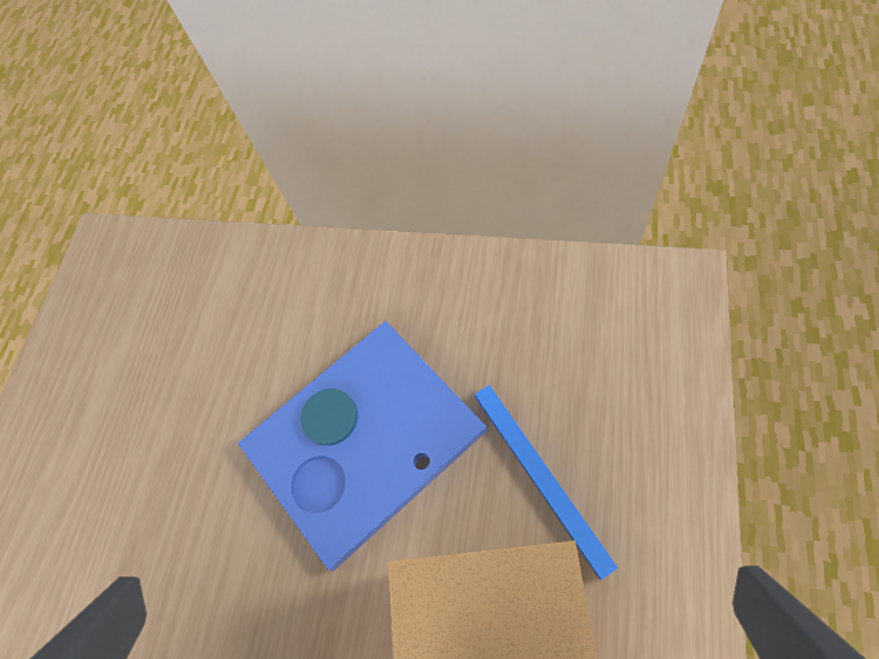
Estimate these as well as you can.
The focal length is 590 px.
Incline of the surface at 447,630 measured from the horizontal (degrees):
0°
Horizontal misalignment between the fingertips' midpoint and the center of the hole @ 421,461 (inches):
4.2 inches
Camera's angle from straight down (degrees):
25°
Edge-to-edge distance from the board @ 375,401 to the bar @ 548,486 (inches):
0.3 inches
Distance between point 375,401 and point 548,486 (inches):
5.9 inches
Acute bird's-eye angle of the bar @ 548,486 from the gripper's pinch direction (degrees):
59°
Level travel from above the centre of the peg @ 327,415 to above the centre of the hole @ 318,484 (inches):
2.1 inches
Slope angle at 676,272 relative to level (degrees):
0°
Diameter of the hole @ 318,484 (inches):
1.7 inches
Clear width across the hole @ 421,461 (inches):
0.5 inches
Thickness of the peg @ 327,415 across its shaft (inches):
1.8 inches
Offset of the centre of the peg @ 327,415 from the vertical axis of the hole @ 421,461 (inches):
3.3 inches
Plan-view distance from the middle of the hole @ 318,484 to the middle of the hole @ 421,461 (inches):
3.2 inches
